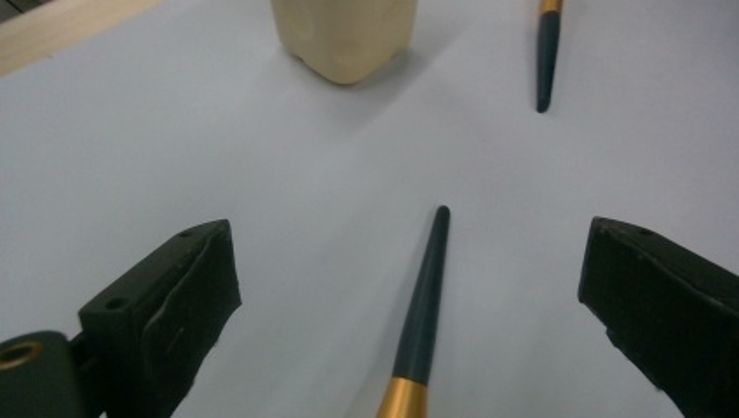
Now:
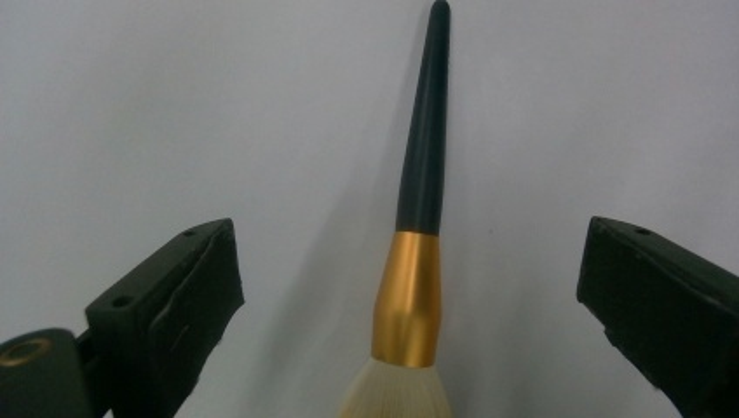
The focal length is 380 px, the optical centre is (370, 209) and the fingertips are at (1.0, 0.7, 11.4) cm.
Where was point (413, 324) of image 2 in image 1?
out of view
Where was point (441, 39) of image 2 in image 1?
[442, 232]
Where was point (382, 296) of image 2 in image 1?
out of view
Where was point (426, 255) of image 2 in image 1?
[415, 402]
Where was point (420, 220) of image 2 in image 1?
[414, 368]
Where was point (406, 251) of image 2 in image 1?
[399, 396]
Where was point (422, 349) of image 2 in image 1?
out of view
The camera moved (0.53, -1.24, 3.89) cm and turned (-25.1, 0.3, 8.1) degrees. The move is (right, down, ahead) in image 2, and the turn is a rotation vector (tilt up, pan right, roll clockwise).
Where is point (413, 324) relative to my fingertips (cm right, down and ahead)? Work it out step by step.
Same point in image 1: out of view, so can't triangulate
Depth by eye ≈ 12.8 cm
Right of the camera = (x - centre x) · depth / focal length = (413 - 370) · 12.8 / 380 = 1.4 cm
Down from the camera = (y - centre y) · depth / focal length = (324 - 209) · 12.8 / 380 = 3.9 cm
Offset = (right, down, depth) - fingertips = (1.4, 3.9, 12.8) - (1.0, 0.7, 11.4) = (0.4, 3.2, 1.4) cm
Between the fingers? no
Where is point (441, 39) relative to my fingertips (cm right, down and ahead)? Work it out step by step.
Same point in image 1: (442, 232)
Lens distortion: small
Corrected for the turn = (442, 232) rotated by (25.1, -0.3, -8.1) degrees = (436, 47)
Shift in y = 47 - 39 = 8 px, too small to triangulate
Depth by eye ≈ 15.6 cm
Right of the camera = (x - centre x) · depth / focal length = (441 - 370) · 15.6 / 380 = 2.9 cm
Down from the camera = (y - centre y) · depth / focal length = (39 - 209) · 15.6 / 380 = -7.0 cm
Offset = (right, down, depth) - fingertips = (2.9, -7.0, 15.6) - (1.0, 0.7, 11.4) = (1.9, -7.7, 4.2) cm
Between the fingers? no
